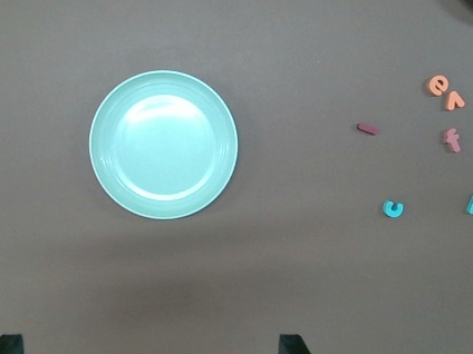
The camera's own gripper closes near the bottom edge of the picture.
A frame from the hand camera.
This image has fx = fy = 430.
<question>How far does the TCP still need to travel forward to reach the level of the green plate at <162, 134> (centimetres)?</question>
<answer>Roughly 43.8 centimetres ahead of the tips.</answer>
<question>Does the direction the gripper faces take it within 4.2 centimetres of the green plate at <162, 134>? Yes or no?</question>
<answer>No</answer>
